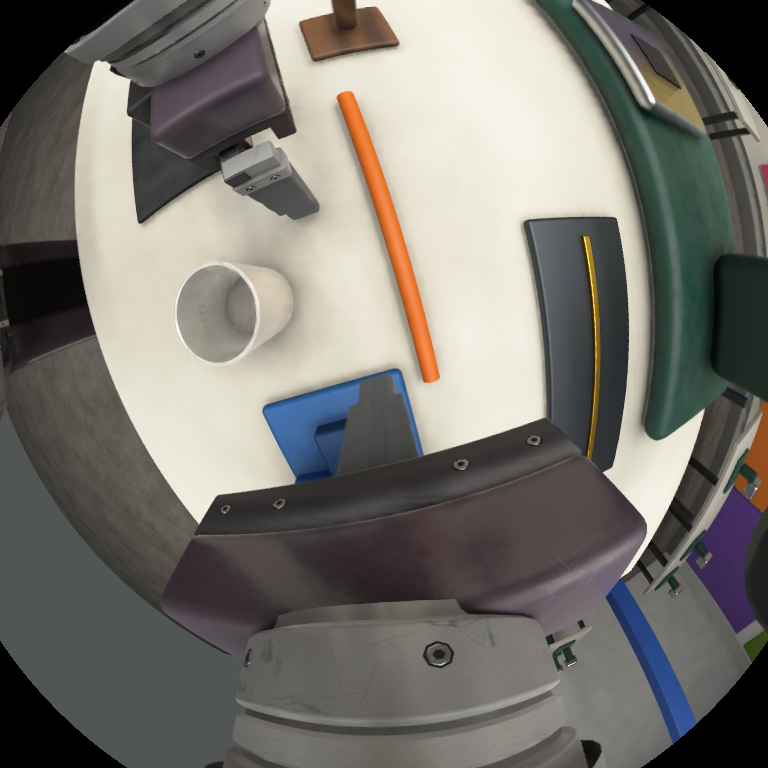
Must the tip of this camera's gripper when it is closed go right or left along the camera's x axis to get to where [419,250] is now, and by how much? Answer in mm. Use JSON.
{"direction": "right", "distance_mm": 32}

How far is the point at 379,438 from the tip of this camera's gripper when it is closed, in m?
0.077

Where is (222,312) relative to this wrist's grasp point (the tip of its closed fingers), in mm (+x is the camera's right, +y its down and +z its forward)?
(-136, -68, 21)

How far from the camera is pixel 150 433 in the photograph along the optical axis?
10.64 inches

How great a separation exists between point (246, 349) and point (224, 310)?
0.087 m

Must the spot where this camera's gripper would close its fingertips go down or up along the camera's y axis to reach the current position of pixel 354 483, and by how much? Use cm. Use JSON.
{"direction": "down", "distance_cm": 2.0}

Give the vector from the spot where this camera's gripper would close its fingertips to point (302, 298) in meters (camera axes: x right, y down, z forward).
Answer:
(-0.068, -0.080, 0.040)

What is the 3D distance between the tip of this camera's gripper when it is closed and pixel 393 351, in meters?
0.071

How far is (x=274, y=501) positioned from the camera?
0.071 metres

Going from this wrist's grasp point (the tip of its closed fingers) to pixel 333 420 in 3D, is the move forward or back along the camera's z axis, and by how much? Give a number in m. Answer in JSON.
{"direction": "forward", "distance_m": 0.067}

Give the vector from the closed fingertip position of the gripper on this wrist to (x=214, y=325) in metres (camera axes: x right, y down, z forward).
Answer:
(-0.134, -0.053, 0.007)

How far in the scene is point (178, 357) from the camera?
0.238 metres

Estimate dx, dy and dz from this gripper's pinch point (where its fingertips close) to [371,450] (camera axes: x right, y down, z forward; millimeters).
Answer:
(-2, 19, -82)

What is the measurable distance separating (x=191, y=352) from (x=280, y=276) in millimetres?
97

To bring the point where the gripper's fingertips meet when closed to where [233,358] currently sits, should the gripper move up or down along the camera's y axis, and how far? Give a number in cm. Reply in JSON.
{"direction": "up", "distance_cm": 2.3}

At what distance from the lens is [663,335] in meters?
0.215

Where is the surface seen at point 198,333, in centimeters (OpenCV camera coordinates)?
(-13.6, -3.7, 17.0)

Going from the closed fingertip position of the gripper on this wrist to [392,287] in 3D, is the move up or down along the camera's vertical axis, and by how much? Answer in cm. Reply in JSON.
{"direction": "up", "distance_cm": 8.8}

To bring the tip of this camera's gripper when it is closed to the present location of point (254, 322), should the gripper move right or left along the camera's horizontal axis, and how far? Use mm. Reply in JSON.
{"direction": "left", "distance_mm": 111}

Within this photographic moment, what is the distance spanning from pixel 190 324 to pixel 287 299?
79mm
